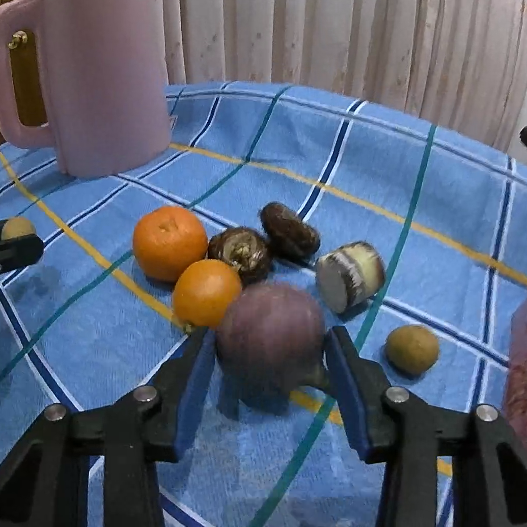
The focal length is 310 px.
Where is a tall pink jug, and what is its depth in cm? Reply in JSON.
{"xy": [99, 55], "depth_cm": 20.3}
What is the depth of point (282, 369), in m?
0.11
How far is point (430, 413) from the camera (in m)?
0.06
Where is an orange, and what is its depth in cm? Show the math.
Pixel: (169, 239)
Opposite edges: (139, 266), (196, 216)
Size in pixels = √((196 − 139)² + (266 − 216)²) = 76 px
Physical size ≈ 4.4 cm
Depth = focal length × physical size ÷ size in pixels = 310 × 4.4 ÷ 76 = 17.9 cm
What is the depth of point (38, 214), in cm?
23.1
